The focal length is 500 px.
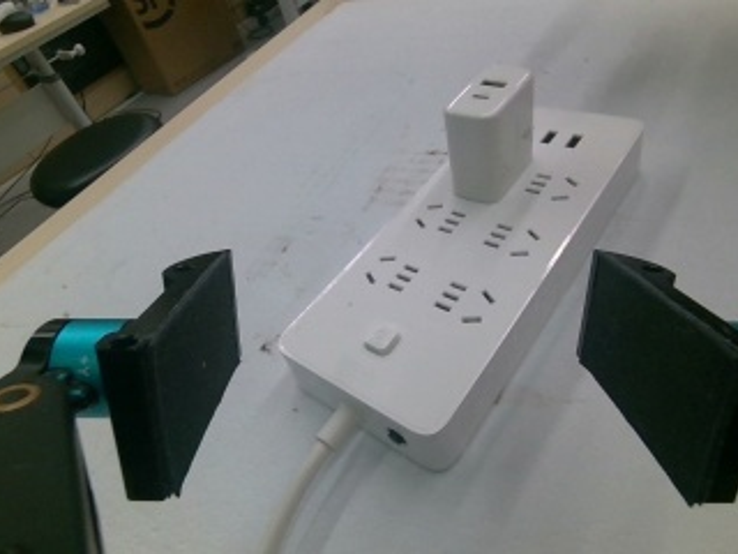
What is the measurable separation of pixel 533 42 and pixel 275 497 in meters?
0.411

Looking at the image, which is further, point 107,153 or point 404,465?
point 107,153

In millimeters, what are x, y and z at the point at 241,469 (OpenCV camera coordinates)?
(-55, 83, 215)

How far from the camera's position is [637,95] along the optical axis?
0.340 m

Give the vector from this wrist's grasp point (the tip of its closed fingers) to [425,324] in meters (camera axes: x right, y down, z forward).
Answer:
(0.015, 0.012, 0.096)

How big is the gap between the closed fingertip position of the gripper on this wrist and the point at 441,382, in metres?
0.084

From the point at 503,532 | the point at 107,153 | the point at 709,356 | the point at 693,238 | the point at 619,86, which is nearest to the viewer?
the point at 709,356

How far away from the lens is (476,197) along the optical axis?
0.255 metres

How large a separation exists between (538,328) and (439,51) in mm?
330

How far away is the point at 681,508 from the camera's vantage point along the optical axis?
168 millimetres

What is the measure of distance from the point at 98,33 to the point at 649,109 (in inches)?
102.80

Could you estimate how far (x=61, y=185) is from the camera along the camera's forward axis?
3.298 feet

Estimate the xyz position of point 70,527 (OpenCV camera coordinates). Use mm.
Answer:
(-27, 23, 45)

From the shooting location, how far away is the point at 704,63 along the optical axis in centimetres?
34.7

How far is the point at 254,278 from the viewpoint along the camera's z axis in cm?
30.1

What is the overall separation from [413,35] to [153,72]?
2.219 m

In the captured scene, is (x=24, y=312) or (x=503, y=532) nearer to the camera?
(x=503, y=532)

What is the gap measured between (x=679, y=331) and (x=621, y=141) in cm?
21.7

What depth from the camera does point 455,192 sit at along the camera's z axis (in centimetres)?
26.2

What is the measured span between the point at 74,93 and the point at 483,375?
2621 millimetres

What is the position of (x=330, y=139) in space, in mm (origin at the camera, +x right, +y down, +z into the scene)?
(-30, -108, 395)

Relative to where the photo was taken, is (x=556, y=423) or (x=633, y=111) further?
(x=633, y=111)

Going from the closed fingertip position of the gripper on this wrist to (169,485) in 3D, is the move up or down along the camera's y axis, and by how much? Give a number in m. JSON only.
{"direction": "down", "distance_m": 0.024}

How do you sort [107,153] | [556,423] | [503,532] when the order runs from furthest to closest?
[107,153], [556,423], [503,532]

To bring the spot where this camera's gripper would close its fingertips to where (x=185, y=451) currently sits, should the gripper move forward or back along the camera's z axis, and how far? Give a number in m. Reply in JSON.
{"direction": "back", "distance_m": 0.033}

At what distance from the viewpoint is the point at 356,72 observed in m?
0.471

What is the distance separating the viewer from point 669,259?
24.0 centimetres
